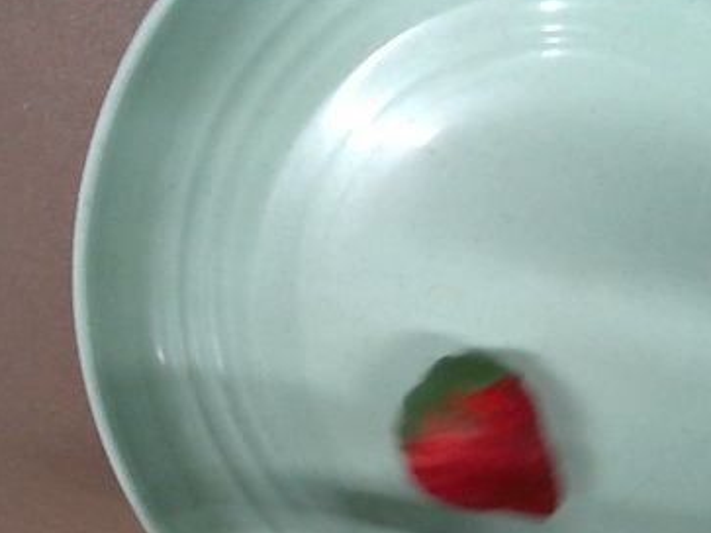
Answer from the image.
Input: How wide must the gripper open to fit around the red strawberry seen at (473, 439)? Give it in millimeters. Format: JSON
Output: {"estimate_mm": 30}
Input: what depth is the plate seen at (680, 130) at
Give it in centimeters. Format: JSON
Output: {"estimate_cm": 15.4}
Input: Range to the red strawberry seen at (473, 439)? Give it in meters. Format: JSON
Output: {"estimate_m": 0.165}
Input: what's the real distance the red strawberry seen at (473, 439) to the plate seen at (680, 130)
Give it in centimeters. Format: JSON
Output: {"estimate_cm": 7.8}
